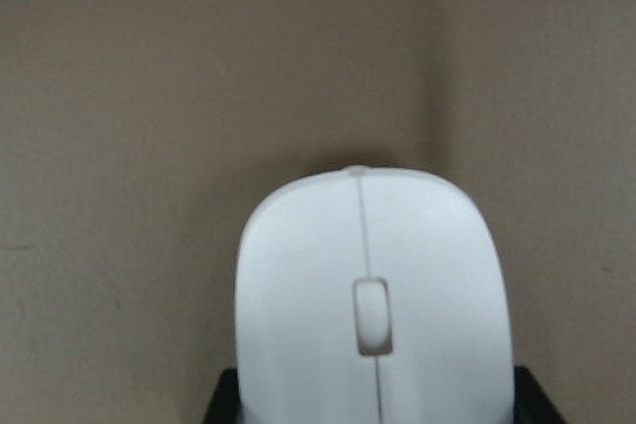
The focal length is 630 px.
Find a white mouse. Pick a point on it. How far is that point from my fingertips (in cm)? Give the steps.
Where the fingertips would meet: at (373, 400), depth ≈ 16.0 cm
White mouse: at (373, 333), depth ≈ 12.8 cm
Forward = object depth − fingertip depth = 12.8 − 16.0 = -3.2 cm
Right of the fingertips ≈ -0.2 cm
Down from the fingertips ≈ -2.5 cm
Straight-line distance = √(forward² + right² + down²) = √((-3.2)² + (-0.2)² + (-2.5)²) = 4.1 cm
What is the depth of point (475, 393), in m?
0.129
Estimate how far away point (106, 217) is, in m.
0.147
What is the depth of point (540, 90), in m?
0.143
